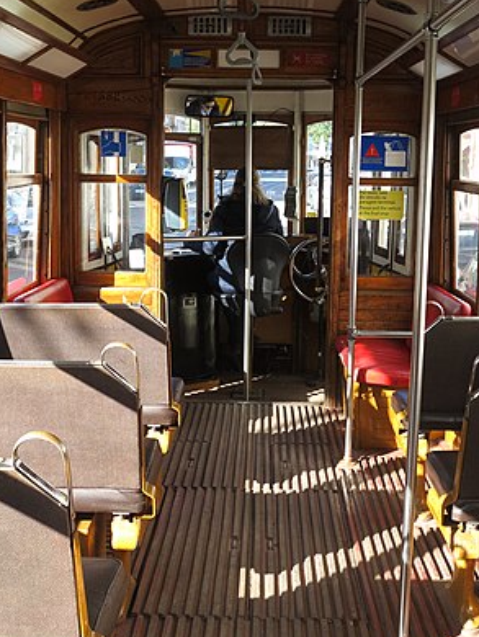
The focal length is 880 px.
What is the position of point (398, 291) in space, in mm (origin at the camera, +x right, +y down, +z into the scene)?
(1036, -177, 5746)

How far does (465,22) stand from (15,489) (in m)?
3.23

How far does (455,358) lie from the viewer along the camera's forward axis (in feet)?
12.6

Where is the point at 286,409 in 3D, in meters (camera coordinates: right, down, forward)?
(0.30, 0.58, 5.69)

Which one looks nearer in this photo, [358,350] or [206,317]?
[358,350]

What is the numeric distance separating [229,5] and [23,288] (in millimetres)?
2092

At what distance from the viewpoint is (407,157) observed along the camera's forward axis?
5623mm

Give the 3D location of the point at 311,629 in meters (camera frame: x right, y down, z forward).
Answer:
(0.24, 1.05, 3.05)

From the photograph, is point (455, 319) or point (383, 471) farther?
point (383, 471)

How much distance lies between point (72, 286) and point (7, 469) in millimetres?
4213

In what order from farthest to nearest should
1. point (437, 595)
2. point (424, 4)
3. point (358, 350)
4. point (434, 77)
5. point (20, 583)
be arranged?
point (358, 350) → point (424, 4) → point (437, 595) → point (434, 77) → point (20, 583)

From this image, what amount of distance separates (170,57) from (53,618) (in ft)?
14.1

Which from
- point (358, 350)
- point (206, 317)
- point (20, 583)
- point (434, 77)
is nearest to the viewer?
point (20, 583)

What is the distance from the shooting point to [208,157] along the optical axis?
8103 mm

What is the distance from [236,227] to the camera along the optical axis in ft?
20.6

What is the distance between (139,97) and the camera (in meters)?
5.69

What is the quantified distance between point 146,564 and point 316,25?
3.51 m

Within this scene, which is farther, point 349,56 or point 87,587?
point 349,56

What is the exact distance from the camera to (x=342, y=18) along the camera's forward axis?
17.4ft

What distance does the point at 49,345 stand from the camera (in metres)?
3.90

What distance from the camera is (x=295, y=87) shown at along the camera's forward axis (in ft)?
26.0

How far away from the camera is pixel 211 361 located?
21.0 feet

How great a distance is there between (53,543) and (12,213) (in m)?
3.49
